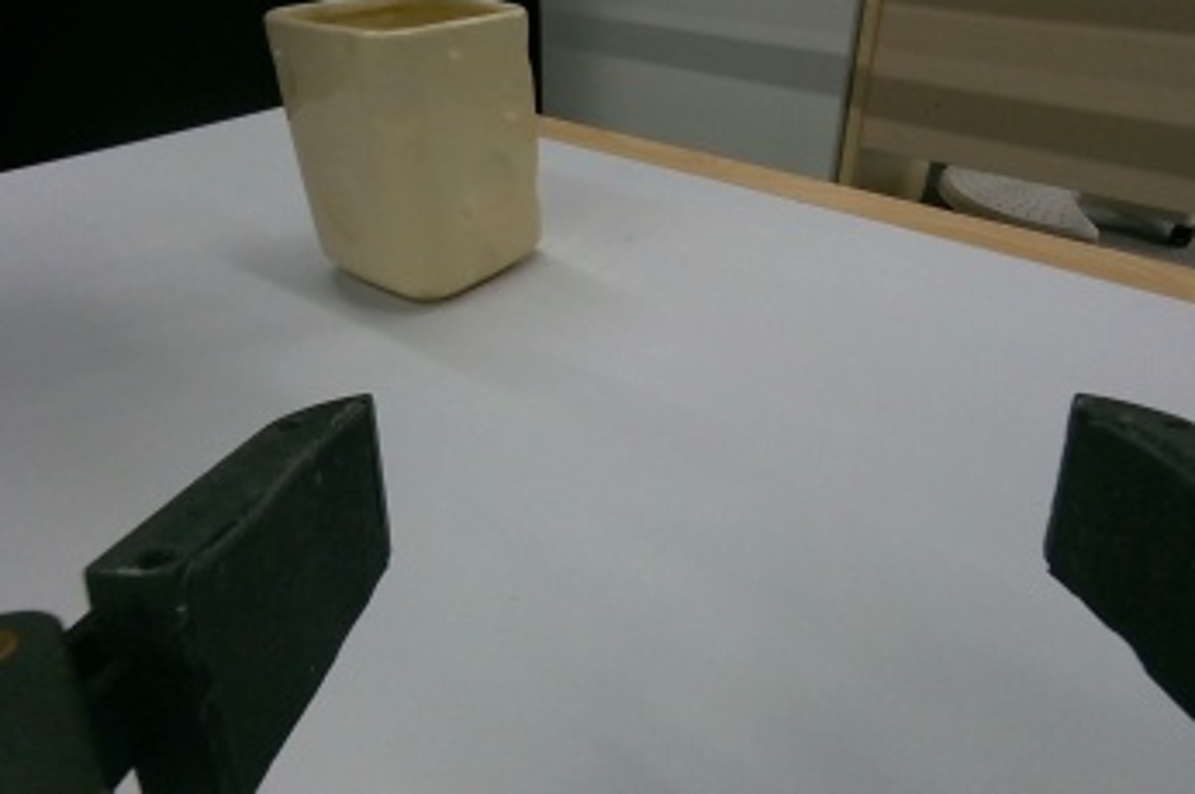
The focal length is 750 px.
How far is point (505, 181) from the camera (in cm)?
31.7
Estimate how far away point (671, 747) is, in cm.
16.2
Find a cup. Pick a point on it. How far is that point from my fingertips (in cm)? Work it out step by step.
Where the fingertips would meet: pixel (710, 423), depth ≈ 11.2 cm
Cup: pixel (405, 81), depth ≈ 26.6 cm
Forward = object depth − fingertip depth = 26.6 − 11.2 = 15.4 cm
Right of the fingertips ≈ -9.6 cm
Down from the fingertips ≈ -11.3 cm
Total distance = √(forward² + right² + down²) = √(15.4² + (-9.6)² + (-11.3)²) = 21.4 cm
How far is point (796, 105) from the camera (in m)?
1.472
